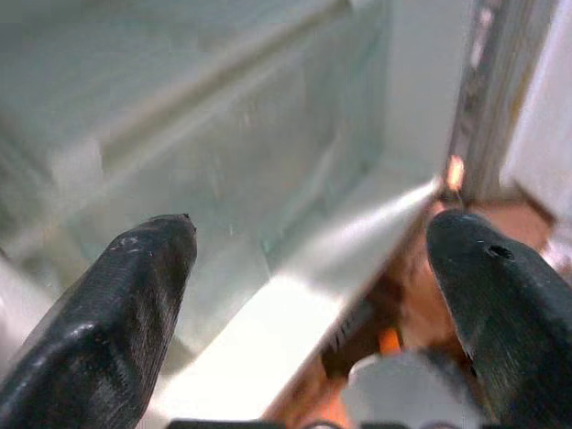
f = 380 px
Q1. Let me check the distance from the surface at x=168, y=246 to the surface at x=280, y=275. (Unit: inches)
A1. Best guess: 12 in.

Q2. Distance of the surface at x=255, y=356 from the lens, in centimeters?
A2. 33 cm from the camera.

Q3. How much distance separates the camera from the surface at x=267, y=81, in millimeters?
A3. Estimated at 268 mm.

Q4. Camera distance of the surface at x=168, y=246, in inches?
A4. Close to 3 in.

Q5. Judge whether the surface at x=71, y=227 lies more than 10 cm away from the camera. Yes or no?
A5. yes

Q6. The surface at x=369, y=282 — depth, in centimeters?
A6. 38 cm from the camera.

